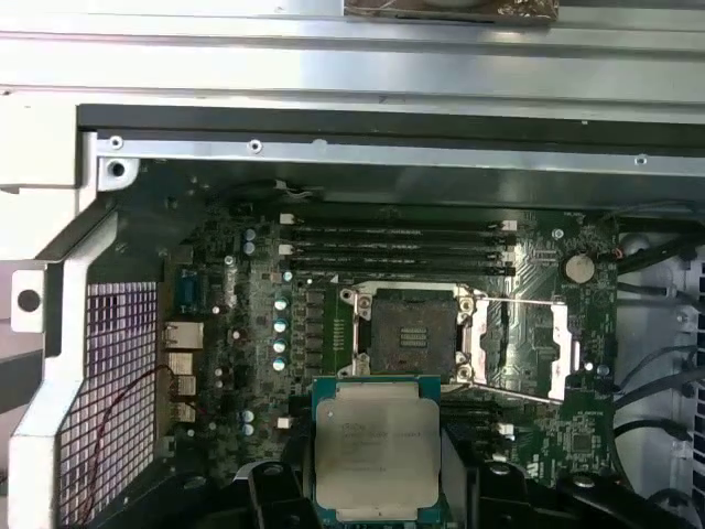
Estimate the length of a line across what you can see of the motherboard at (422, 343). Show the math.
Actual size: about 30.3 cm
Opposite edges: (165, 342), (613, 344)
Size in the image = sqrt((613 - 165)^2 + (344 - 342)^2) = 448 px
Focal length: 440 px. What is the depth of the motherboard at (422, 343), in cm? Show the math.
Distance = focal length * actual size / size in the image = 440 * 30.3 / 448 = 29.8 cm
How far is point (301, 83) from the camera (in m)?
0.32
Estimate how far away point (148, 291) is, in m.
0.26
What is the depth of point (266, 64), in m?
0.32
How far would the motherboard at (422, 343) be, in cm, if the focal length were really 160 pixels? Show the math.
Distance = focal length * actual size / size in the image = 160 * 30.3 / 448 = 10.8 cm
